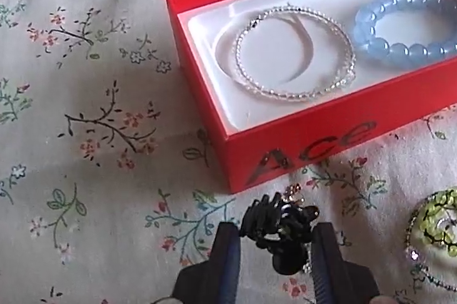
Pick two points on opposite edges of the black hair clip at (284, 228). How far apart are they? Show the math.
Actual size ≈ 2.1 cm
Edges: (264, 249), (308, 206)
Apparent size = √((308 - 264)² + (249 - 206)²) = 62 px
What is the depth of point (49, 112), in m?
0.20
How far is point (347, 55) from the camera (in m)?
0.19
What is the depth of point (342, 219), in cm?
19.3
